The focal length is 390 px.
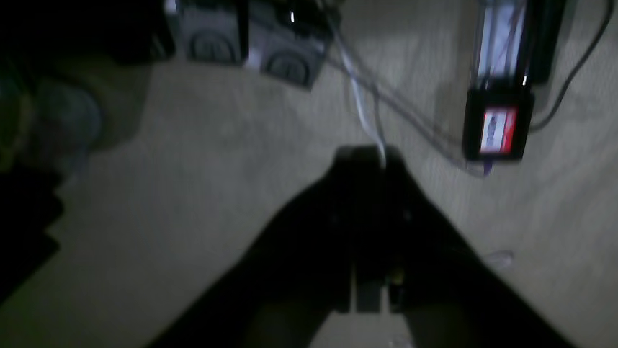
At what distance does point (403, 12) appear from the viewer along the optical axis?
2.011ft

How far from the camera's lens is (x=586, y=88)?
2.063ft

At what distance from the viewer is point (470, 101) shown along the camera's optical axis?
0.603 meters

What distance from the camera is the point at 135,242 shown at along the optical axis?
0.954 metres

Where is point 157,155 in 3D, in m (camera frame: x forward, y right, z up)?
(0.816, -0.290, 0.034)

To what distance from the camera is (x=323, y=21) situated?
62.7 cm

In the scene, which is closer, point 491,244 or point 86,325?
point 491,244

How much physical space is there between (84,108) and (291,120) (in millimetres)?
381

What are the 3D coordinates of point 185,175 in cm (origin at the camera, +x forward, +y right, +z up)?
(82.9, -24.2, -0.4)

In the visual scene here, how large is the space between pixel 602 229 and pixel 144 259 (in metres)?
1.045

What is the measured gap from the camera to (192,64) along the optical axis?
70.2 centimetres

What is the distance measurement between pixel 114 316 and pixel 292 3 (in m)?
0.964

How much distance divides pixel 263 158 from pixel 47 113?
0.401 m

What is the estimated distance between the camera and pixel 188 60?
26.79 inches

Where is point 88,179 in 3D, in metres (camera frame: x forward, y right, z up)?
(0.873, -0.446, -0.012)

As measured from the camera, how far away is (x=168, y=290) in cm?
103.1

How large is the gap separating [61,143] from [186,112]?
27.0 centimetres

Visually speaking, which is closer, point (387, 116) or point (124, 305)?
point (387, 116)

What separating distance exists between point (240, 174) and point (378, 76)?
33.4 centimetres

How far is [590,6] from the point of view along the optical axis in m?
0.566

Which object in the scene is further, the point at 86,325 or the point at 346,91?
the point at 86,325
